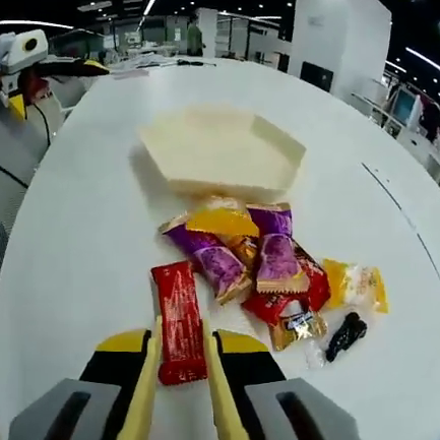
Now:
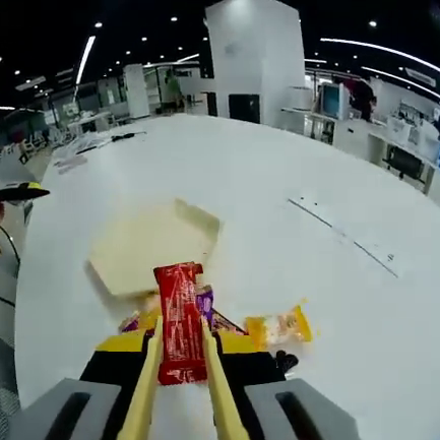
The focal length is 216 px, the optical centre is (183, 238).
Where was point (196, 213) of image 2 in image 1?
[276, 134]
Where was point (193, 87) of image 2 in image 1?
[266, 46]
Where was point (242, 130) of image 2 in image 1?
[314, 92]
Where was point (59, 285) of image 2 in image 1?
[91, 168]
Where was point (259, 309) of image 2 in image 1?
[336, 256]
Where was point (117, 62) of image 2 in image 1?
[191, 2]
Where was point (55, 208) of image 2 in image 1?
[104, 102]
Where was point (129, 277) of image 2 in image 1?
[189, 168]
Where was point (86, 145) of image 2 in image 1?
[148, 63]
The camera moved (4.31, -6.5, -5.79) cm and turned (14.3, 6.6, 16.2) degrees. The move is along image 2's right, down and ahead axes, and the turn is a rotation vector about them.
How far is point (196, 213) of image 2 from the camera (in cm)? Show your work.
In image 1: (276, 134)
Lens distortion: too large to triangulate
Estimated depth: about 37.0 cm
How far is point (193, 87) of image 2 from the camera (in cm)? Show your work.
In image 1: (266, 46)
Lens distortion: too large to triangulate
Estimated depth: about 509.9 cm
